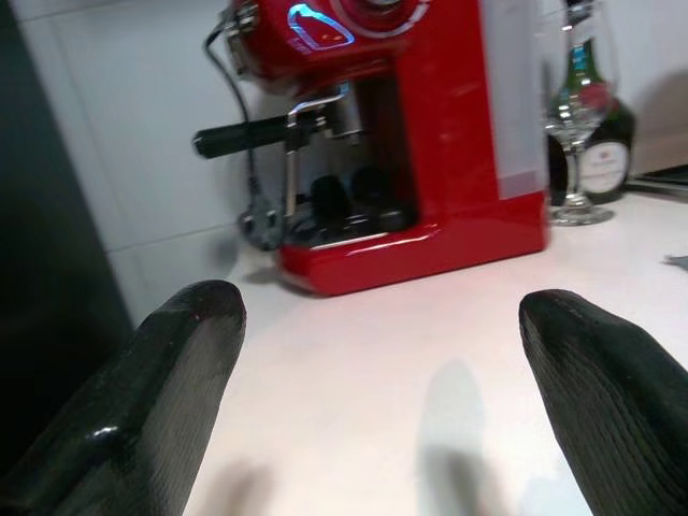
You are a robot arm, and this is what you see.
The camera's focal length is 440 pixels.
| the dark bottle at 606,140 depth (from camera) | 0.457 meters |
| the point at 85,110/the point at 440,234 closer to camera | the point at 440,234 |
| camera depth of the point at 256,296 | 0.414 meters |
